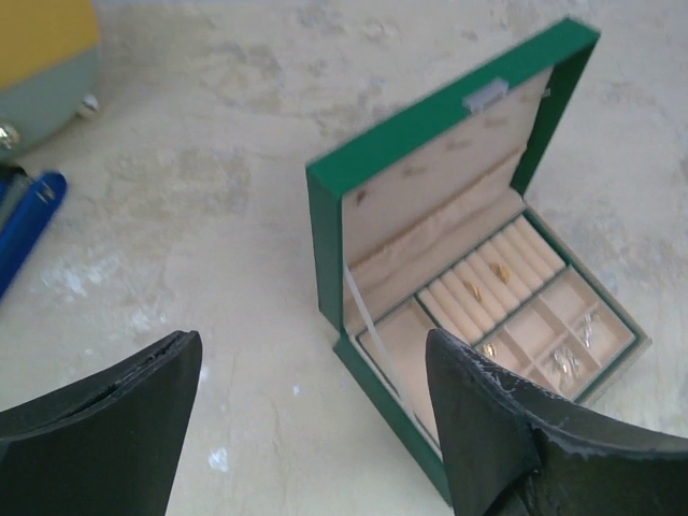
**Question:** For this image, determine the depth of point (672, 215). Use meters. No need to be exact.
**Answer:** approx. 0.55 meters

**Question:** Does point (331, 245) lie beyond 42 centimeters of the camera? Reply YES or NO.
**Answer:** NO

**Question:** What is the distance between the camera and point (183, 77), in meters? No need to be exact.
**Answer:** approx. 0.51 meters

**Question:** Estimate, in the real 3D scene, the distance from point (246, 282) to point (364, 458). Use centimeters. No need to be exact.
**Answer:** approx. 19 centimeters

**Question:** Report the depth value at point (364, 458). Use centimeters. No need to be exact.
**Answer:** approx. 40 centimeters

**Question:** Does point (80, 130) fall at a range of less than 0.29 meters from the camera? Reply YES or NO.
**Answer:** NO

